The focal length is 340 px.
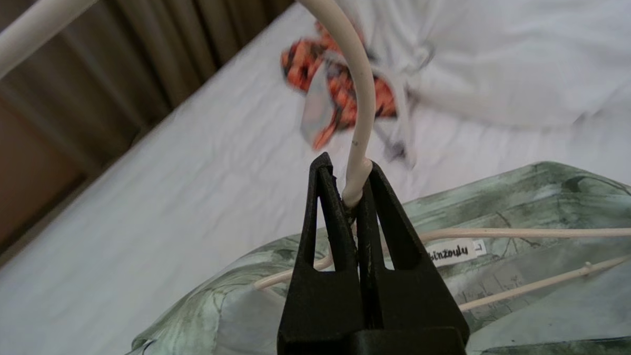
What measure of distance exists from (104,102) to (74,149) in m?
0.248

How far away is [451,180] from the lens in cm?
77.6

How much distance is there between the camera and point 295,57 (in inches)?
38.48

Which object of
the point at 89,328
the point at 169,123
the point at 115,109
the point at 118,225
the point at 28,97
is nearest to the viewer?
the point at 89,328

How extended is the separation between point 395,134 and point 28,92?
4.745ft

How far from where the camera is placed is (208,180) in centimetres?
83.8

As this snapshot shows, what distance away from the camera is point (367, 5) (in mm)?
963

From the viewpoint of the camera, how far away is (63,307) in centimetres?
68.6

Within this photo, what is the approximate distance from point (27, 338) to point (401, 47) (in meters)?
1.040

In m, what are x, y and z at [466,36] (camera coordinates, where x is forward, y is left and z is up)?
(0.759, -0.343, 0.320)

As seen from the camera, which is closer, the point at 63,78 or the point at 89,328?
the point at 89,328

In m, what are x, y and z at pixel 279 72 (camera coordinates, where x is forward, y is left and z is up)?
(1.021, 0.109, 0.314)

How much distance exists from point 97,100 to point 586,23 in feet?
5.806

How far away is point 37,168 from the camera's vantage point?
1.433m

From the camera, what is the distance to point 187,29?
1.531m

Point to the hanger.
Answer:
[362,108]

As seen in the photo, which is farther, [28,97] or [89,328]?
[28,97]

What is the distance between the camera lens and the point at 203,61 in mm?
1645
